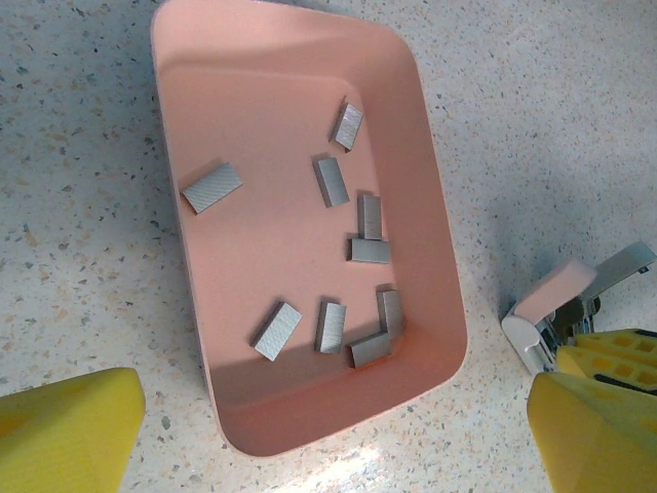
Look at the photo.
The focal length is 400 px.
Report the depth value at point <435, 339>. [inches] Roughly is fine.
9 inches

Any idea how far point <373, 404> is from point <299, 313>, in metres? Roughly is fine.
0.05 metres

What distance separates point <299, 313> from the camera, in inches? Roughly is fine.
8 inches

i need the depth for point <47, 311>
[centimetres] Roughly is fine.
15 centimetres

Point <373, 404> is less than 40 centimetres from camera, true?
Yes

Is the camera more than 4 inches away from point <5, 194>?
Yes

